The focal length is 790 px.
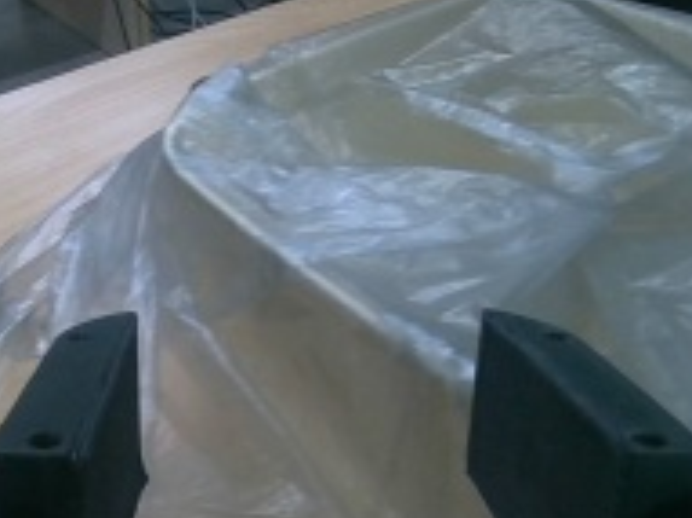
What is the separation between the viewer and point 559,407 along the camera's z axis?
83 millimetres

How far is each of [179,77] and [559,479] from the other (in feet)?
1.514

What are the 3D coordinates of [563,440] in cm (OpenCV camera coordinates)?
(2.1, 1.8, 8.2)

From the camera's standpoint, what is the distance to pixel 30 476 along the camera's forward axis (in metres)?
0.066

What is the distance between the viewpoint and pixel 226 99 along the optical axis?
0.185m

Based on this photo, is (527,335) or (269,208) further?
(269,208)

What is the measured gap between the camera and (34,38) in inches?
72.45

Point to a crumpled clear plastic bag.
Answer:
(545,164)

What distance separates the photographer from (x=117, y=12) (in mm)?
1700

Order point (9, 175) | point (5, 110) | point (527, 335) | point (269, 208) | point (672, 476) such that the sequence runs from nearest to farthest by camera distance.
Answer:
point (672, 476)
point (527, 335)
point (269, 208)
point (9, 175)
point (5, 110)

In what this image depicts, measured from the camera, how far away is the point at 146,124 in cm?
45.5

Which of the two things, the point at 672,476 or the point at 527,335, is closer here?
the point at 672,476

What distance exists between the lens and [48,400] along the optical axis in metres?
0.075

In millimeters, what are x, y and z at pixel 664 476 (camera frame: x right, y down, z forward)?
(27, 19, 72)

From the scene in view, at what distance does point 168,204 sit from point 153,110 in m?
0.326

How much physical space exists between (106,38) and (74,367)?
184.6cm

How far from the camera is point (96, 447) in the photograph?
0.072m

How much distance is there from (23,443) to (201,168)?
0.334 feet
